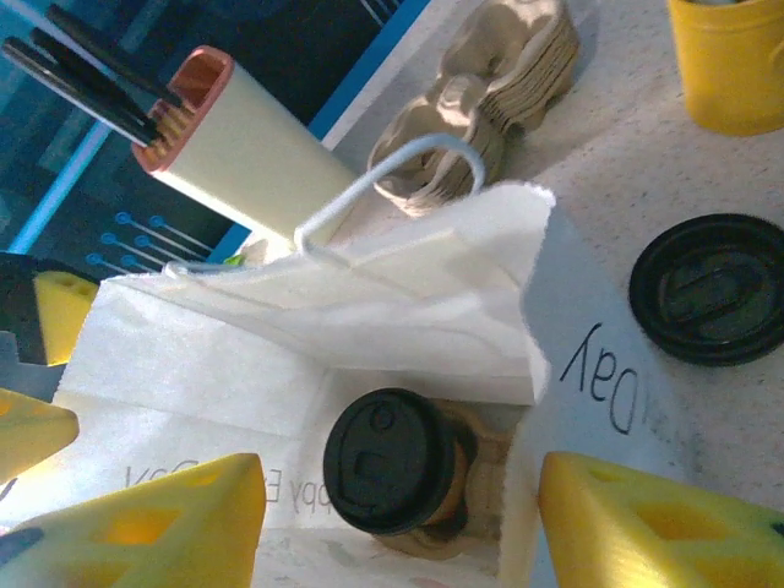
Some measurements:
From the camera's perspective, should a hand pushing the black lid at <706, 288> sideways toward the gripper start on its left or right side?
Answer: right
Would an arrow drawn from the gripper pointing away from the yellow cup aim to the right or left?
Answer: left
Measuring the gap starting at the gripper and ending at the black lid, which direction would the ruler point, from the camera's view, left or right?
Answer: right
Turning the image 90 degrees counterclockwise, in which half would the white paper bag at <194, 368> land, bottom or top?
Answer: bottom
